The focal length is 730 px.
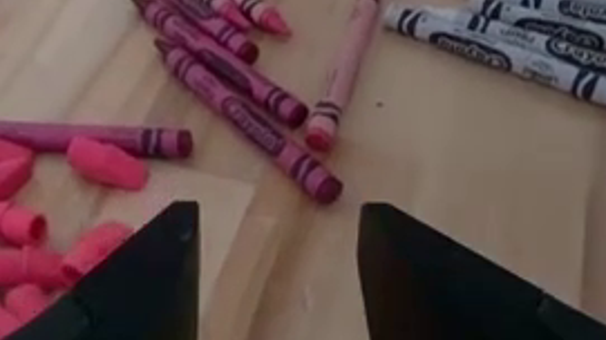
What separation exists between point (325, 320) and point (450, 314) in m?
0.120

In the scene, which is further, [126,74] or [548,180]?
[126,74]

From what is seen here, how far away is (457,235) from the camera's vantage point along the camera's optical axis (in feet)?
0.693

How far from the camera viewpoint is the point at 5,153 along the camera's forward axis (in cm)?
22.1

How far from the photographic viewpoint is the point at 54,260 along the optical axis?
19.5 cm

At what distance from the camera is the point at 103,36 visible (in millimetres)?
265

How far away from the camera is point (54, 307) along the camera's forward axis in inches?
2.77

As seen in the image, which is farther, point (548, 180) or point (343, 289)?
point (548, 180)

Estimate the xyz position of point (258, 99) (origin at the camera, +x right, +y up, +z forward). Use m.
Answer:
(-0.015, 0.023, 0.239)

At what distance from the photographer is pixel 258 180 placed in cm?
22.3

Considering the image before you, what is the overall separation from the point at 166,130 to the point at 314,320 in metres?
0.076

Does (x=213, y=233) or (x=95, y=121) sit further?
(x=95, y=121)

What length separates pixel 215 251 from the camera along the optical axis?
0.682ft

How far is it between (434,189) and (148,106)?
9.7 cm

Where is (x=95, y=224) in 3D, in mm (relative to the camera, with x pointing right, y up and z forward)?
(-62, -16, 213)

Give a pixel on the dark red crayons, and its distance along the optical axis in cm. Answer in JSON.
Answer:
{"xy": [215, 41], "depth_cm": 25.7}

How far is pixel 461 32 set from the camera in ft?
0.835

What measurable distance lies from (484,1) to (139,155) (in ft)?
0.448
